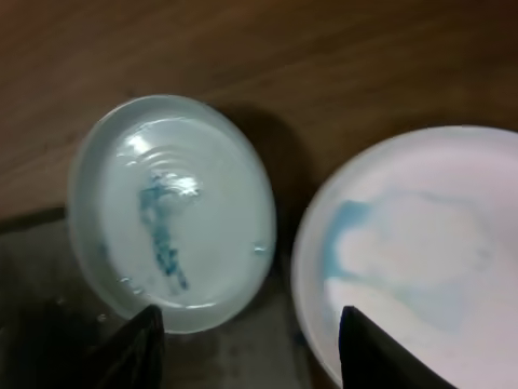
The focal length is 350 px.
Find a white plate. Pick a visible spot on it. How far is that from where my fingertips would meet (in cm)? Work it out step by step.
Where the fingertips would meet: pixel (250, 321), depth ~ 9.5 cm
White plate: pixel (172, 204), depth ~ 29.1 cm
Forward = object depth - fingertip depth = 29.1 - 9.5 = 19.6 cm
Right of the fingertips ~ -6.6 cm
Down from the fingertips ~ -2.5 cm
Total distance = sqrt(forward**2 + right**2 + down**2) = sqrt(19.6**2 + (-6.6)**2 + (-2.5)**2) = 20.8 cm
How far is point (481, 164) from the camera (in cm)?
21.4
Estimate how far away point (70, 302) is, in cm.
34.4
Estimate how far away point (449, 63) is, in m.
0.231
